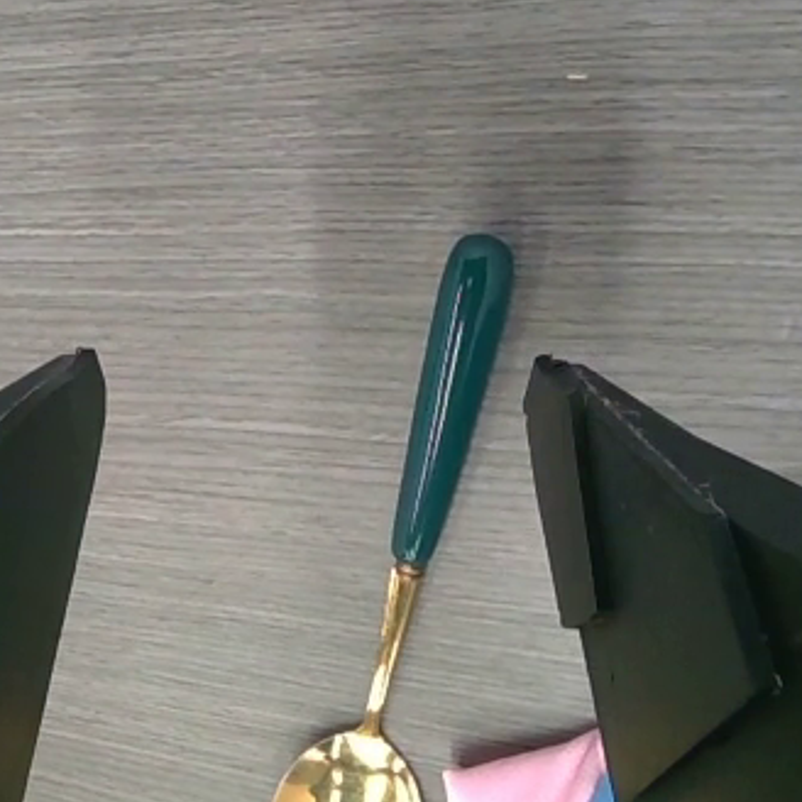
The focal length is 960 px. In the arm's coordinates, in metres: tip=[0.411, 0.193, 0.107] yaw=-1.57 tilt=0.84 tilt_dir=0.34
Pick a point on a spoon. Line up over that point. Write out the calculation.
Spoon: pixel (348, 800)
Where the gripper would land: (438, 323)
Gap right in the image ≈ -0.021 m
Gap up in the image ≈ -0.123 m
Image right, in the arm's axes = (cos(yaw), sin(yaw)) = (cos(-1.57), sin(-1.57)) = (0.001, -1.000)
Image up, in the arm's axes = (-sin(yaw), cos(yaw)) = (1.000, 0.001)
Move = gap right × image right + gap up × image up = -0.021 × (0.001, -1.000) + (-0.123) × (1.000, 0.001) = (-0.123, 0.021) m
New position = tip + move = (0.411, 0.193) + (-0.123, 0.021) = (0.288, 0.214) m
Distance to move = √((-0.123)² + 0.021²) = 0.125 m
Lined up before moving (within 0.02 m)? 0.125 ≥ 0.02, so no
